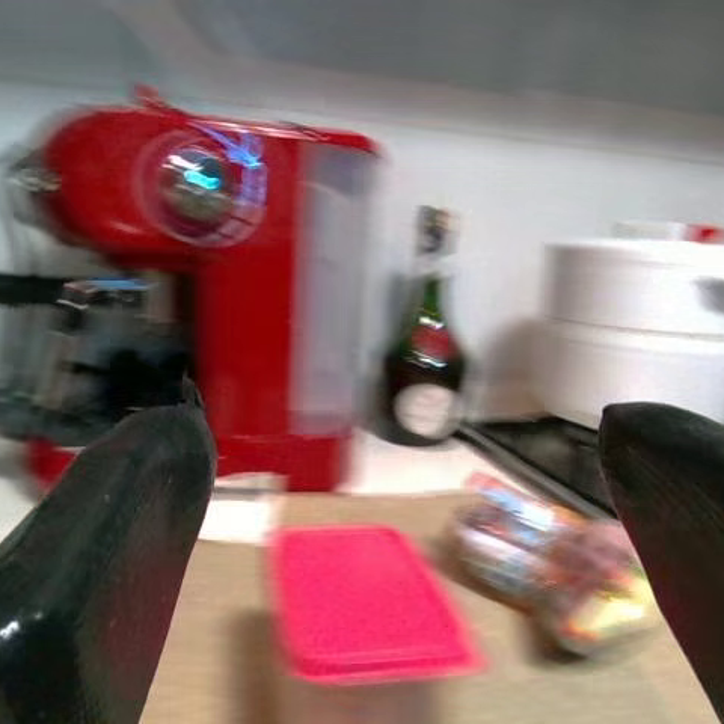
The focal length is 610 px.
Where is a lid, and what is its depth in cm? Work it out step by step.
Position in the image: (367, 617)
Edges: (277, 610), (444, 596)
Apparent size = √((444 − 277)² + (610 − 596)²) = 168 px
True size ≈ 6.2 cm
Distance from the camera = focal length × true size / apparent size = 610 × 6.2 / 168 = 22.5 cm
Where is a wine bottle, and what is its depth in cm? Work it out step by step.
Position in the image: (423, 365)
Edges: (417, 445), (438, 208)
Apparent size = √((438 − 417)² + (445 − 208)²) = 238 px
True size ≈ 23.7 cm
Distance from the camera = focal length × true size / apparent size = 610 × 23.7 / 238 = 60.7 cm
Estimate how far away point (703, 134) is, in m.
0.818
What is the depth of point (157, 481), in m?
0.075
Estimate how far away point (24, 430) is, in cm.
43.7
